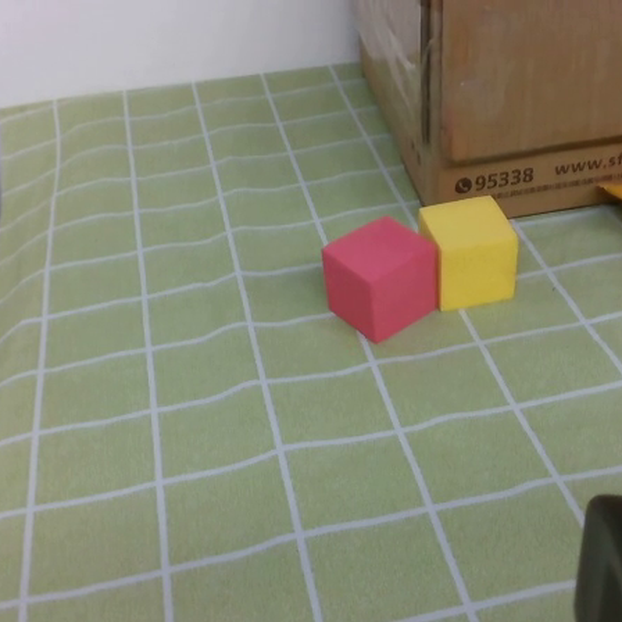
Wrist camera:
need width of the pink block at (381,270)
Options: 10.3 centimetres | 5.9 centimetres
5.9 centimetres
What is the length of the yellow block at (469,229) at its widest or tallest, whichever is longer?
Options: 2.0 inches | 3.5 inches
2.0 inches
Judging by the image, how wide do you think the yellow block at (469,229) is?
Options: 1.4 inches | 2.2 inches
1.4 inches
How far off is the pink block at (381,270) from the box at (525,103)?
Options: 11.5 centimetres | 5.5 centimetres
11.5 centimetres
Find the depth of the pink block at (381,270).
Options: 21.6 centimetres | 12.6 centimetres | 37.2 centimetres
37.2 centimetres
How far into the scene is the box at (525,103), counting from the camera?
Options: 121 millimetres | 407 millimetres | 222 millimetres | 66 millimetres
407 millimetres
